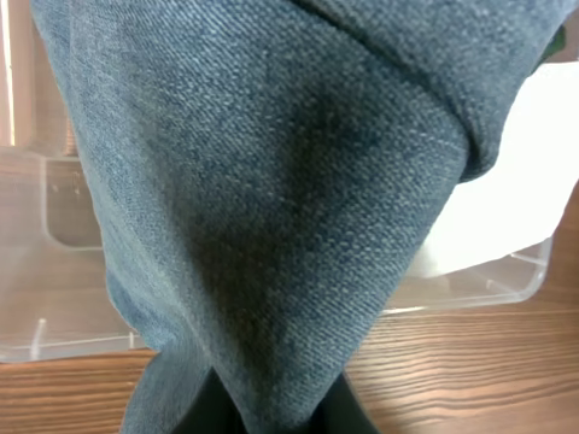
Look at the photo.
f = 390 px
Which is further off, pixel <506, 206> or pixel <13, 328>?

Pixel <506, 206>.

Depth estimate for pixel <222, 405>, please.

About 6.3 cm.

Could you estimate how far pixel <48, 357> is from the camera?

About 17.9 cm.

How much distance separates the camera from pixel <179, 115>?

About 6.6 cm.

